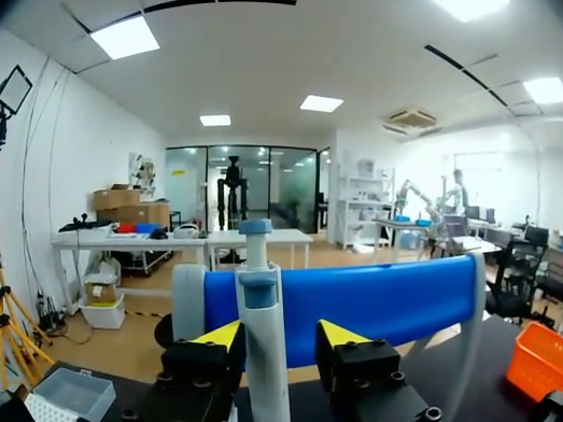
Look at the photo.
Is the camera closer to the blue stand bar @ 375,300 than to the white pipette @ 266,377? no
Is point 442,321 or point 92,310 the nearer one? point 442,321
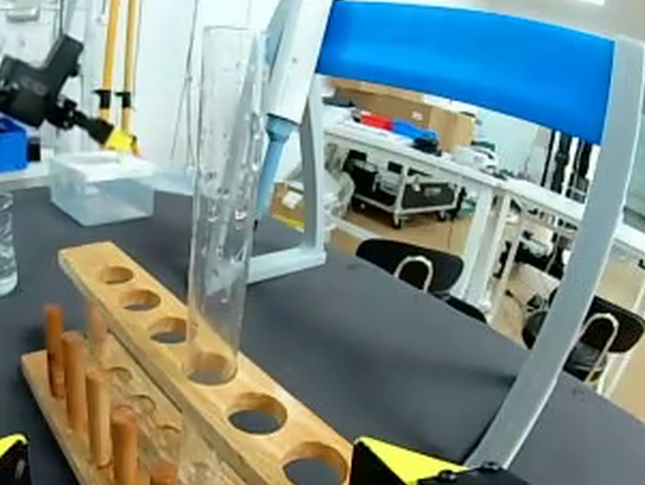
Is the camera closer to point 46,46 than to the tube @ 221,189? no
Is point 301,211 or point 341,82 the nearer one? point 301,211
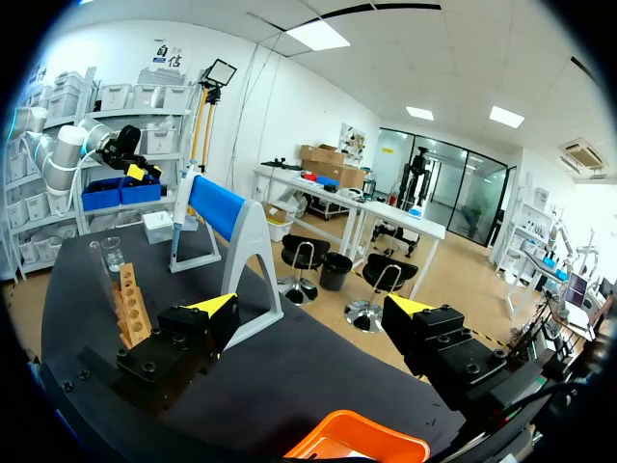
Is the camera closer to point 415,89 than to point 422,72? no
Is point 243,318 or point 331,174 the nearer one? point 243,318
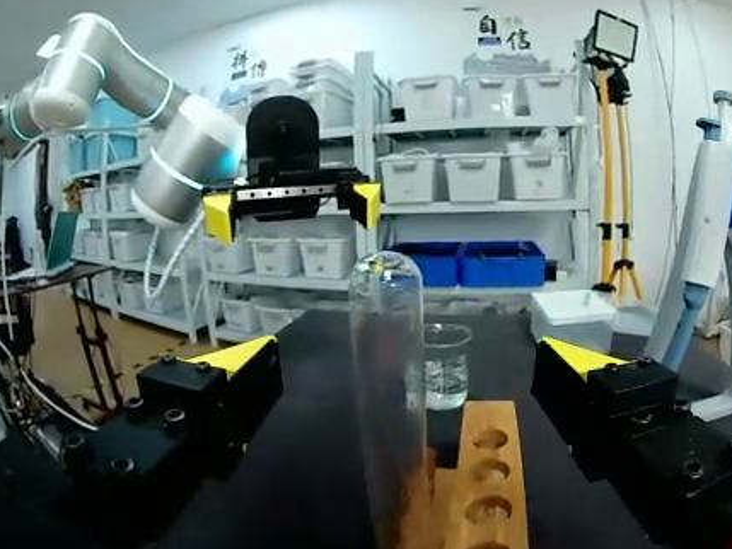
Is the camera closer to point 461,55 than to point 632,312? no
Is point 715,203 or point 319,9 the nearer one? point 715,203
